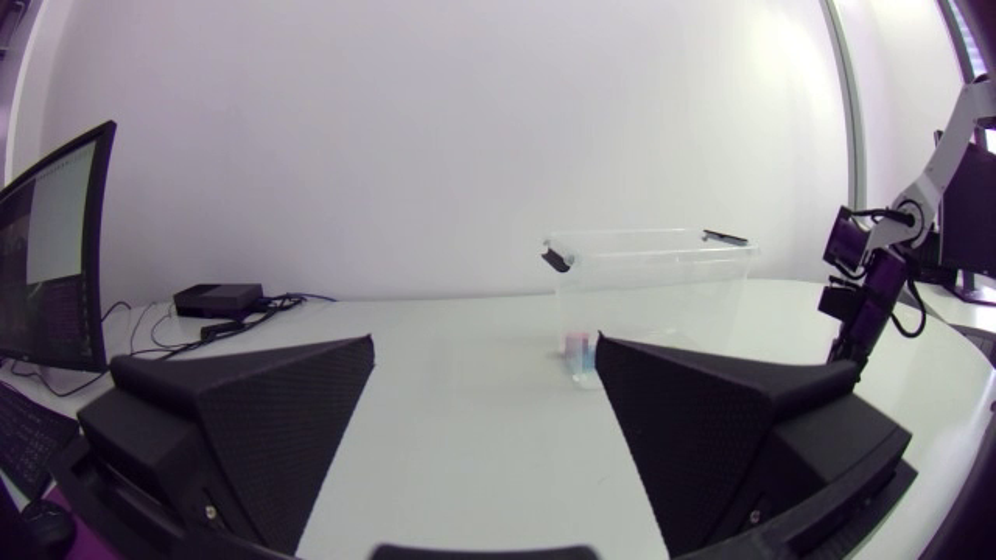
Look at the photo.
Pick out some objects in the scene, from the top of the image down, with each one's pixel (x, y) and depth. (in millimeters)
- clear plastic bin: [657, 287]; 380 mm
- small pink and blue object: [579, 349]; 410 mm

